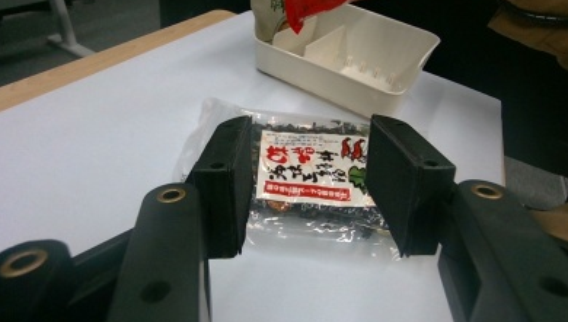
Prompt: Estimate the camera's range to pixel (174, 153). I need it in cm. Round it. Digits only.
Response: 33

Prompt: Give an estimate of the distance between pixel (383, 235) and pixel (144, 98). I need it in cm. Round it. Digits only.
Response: 31

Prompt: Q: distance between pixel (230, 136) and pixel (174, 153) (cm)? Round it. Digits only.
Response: 25

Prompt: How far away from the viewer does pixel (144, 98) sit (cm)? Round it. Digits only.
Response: 39

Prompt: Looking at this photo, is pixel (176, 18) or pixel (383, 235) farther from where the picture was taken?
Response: pixel (176, 18)

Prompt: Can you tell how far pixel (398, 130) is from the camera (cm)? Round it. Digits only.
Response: 10

